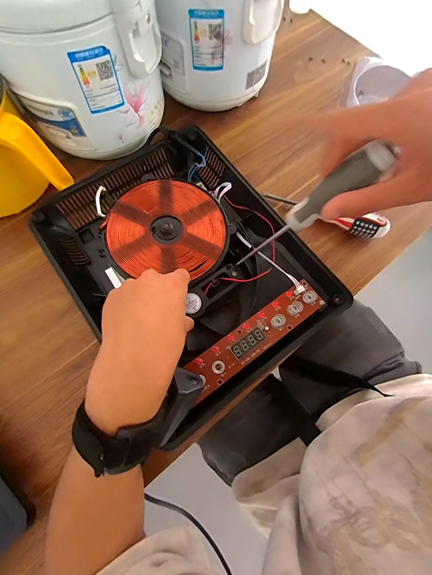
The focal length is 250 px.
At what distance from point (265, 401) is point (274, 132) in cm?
48.5

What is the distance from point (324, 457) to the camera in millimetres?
313

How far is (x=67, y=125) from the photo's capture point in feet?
1.096

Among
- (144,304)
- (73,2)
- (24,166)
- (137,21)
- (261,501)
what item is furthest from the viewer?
(261,501)

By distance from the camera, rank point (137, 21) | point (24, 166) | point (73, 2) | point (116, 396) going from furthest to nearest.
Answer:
point (24, 166)
point (137, 21)
point (73, 2)
point (116, 396)

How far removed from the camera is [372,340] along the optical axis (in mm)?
476

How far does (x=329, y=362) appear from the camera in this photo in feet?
1.540

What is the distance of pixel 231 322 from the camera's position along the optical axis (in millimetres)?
310

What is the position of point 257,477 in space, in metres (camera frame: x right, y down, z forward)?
(0.071, 0.323, 0.424)

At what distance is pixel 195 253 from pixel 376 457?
313 millimetres

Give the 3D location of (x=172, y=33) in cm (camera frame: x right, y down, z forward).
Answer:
(-5.9, -35.0, 34.3)

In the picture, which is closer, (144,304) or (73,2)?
(144,304)

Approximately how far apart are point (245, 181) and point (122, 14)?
0.214 meters

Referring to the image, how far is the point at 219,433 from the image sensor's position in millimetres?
448

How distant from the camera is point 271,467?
42.9 centimetres

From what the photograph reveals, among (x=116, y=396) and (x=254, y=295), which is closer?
(x=116, y=396)

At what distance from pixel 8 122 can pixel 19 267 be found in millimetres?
181

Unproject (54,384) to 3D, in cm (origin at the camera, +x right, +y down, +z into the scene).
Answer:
(-20.3, 12.2, 31.4)

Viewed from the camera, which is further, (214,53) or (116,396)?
(214,53)

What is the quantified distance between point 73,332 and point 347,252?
1.330 ft

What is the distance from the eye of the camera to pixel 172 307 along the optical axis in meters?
0.205

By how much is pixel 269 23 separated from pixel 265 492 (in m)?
0.684

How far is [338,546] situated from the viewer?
201mm
